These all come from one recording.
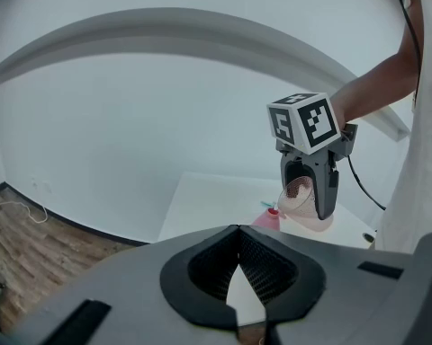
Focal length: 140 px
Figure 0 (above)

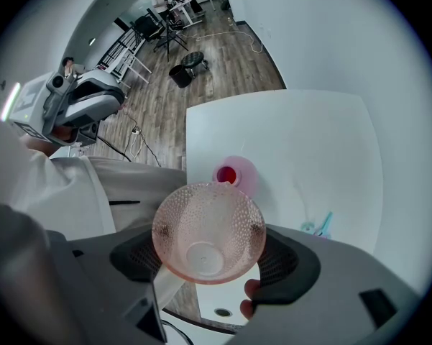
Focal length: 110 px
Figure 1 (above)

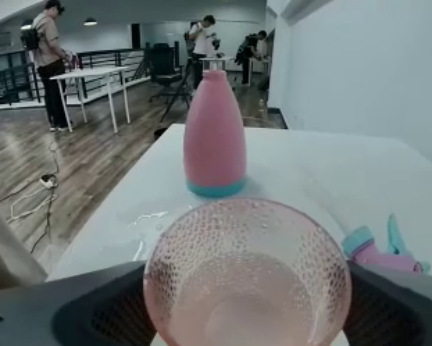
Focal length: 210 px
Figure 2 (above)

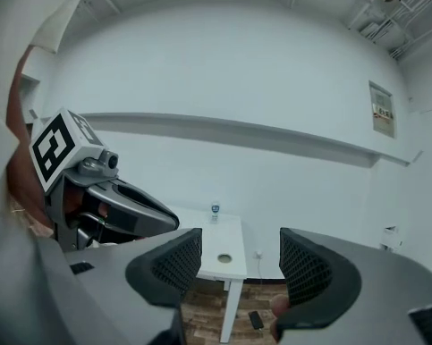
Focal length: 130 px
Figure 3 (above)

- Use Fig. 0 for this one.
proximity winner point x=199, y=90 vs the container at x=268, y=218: the container at x=268, y=218
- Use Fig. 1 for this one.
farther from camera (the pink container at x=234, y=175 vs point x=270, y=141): point x=270, y=141
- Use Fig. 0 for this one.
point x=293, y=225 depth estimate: 0.419 metres
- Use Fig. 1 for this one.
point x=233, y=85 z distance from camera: 1.110 metres
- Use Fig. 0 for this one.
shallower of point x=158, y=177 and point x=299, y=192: point x=299, y=192
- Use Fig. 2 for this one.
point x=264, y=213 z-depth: 0.089 metres
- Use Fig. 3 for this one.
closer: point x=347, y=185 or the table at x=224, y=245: the table at x=224, y=245
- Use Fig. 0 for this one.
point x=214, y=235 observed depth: 0.095 metres
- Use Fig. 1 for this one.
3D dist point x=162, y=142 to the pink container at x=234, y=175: 1.501 metres
